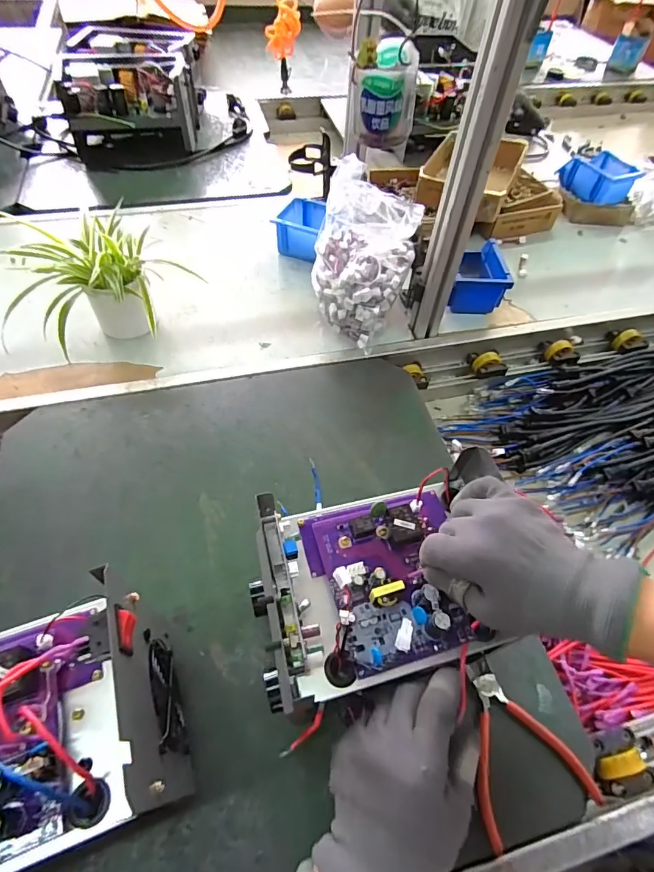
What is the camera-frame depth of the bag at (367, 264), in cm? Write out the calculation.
Opposite edges: (350, 154), (364, 349)
Physical size parallel to the image plane ≈ 31.4 cm
Apparent size = √((364 - 350)² + (349 - 154)²) = 196 px
Focal length ≈ 440 px
Depth = focal length · physical size / apparent size = 440 · 31.4 / 196 = 70.5 cm
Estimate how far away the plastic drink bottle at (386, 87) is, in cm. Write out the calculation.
Opposite edges: (387, 37), (377, 148)
Physical size parallel to the image plane ≈ 11.2 cm
Apparent size = √((387 - 377)² + (148 - 37)²) = 111 px
Depth = focal length · physical size / apparent size = 440 · 11.2 / 111 = 44.4 cm
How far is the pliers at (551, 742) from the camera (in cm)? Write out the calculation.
Opposite edges: (484, 674), (499, 856)
Physical size parallel to the image plane ≈ 17.6 cm
Apparent size = √((499 - 484)² + (856 - 674)²) = 183 px
Depth = focal length · physical size / apparent size = 440 · 17.6 / 183 = 42.3 cm
